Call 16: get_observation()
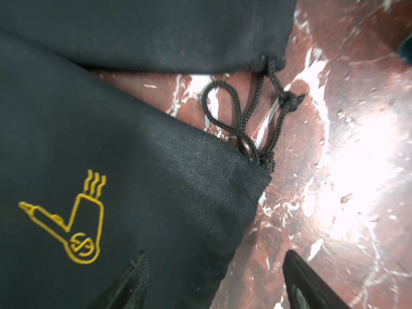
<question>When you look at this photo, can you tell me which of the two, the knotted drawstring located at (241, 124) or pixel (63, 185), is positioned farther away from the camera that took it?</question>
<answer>Pixel (63, 185).</answer>
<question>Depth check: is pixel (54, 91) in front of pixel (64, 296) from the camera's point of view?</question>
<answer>Yes.</answer>
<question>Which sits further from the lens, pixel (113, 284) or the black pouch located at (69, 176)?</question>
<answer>The black pouch located at (69, 176).</answer>
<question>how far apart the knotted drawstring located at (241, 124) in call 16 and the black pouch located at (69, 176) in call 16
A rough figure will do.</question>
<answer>About 12cm.</answer>
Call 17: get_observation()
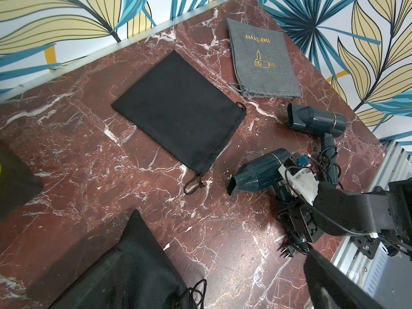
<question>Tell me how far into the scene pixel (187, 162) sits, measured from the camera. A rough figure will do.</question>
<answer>About 40cm.</answer>
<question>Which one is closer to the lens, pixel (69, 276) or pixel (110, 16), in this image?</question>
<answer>Pixel (69, 276).</answer>
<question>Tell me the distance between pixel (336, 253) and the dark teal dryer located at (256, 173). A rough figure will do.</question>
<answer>About 30cm.</answer>
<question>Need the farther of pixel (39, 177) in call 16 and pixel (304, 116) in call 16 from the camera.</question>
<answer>Pixel (39, 177) in call 16.</answer>
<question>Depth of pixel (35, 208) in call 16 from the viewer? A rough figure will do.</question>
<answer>About 14cm.</answer>
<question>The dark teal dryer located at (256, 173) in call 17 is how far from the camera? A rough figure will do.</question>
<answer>About 37cm.</answer>
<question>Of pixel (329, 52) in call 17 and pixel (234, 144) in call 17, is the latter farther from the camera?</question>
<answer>No.</answer>
